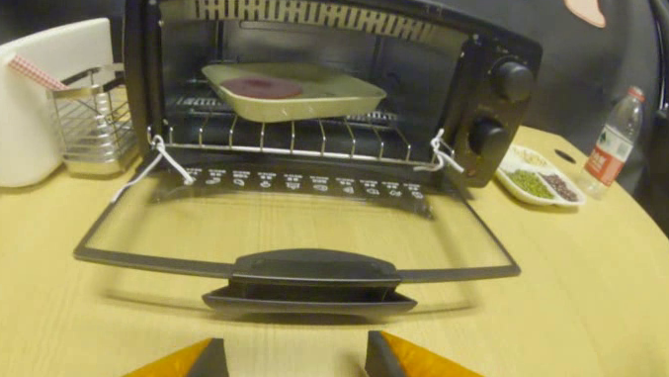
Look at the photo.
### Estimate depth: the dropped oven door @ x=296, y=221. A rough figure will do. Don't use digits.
Ten inches.

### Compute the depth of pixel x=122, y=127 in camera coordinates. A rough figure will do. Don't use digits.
Ten inches.

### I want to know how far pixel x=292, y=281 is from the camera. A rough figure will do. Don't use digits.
Six inches.

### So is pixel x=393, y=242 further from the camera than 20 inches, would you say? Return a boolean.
False

